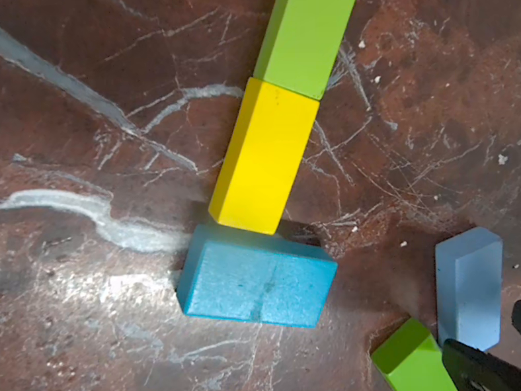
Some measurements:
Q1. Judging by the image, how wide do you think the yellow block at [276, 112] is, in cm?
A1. 3 cm

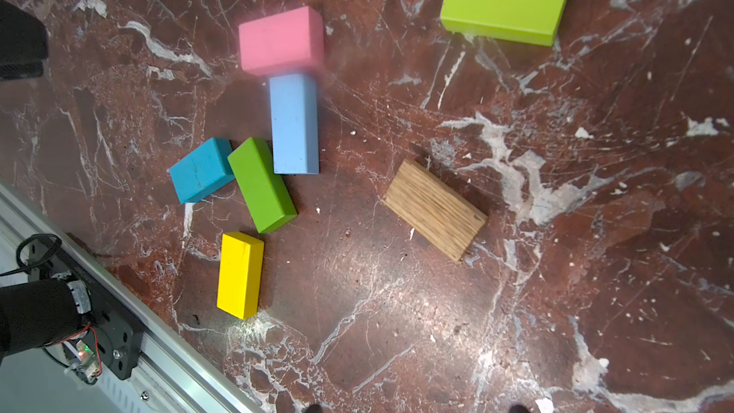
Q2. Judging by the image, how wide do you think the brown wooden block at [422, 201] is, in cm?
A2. 3 cm

